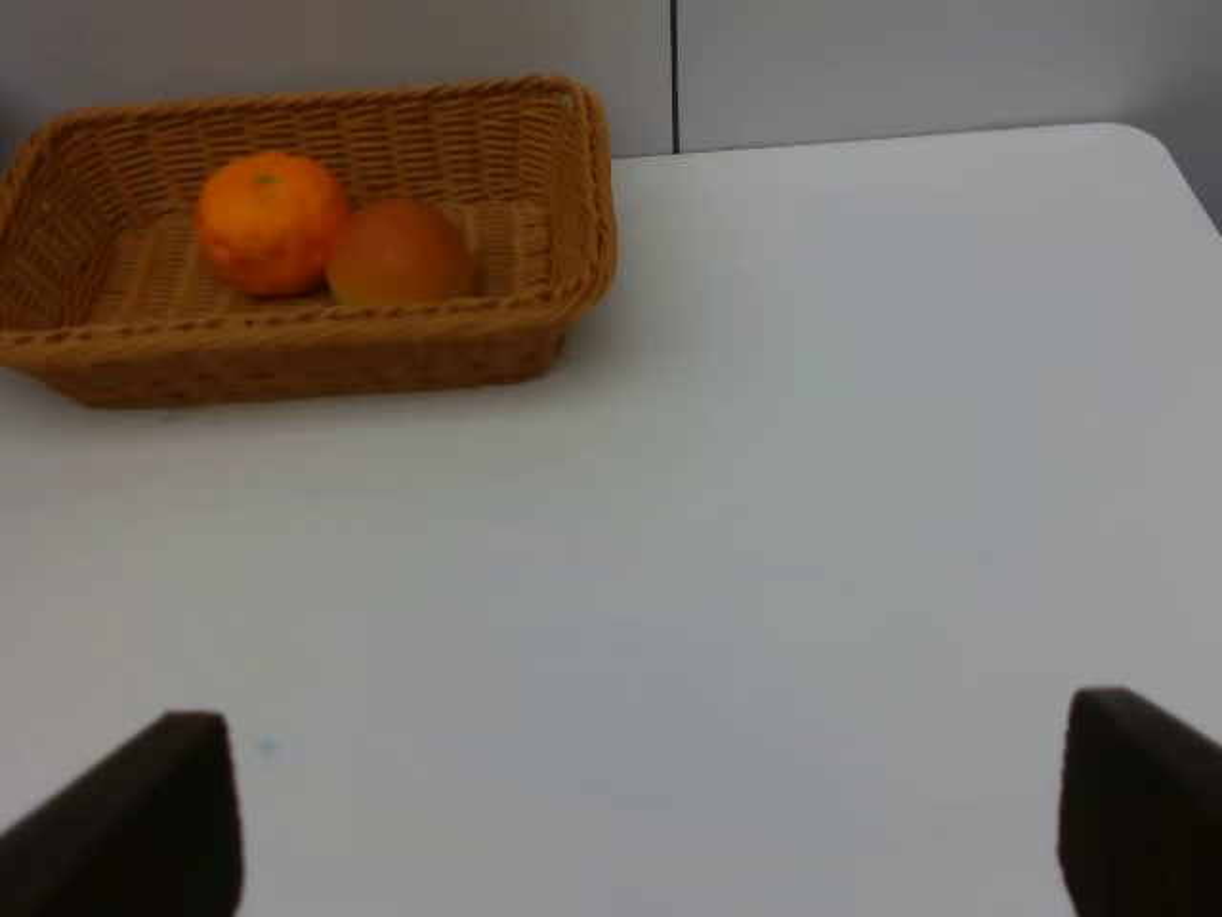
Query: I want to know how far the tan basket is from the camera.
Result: 24.4 inches
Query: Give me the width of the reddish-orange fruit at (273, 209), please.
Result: 2.5 inches
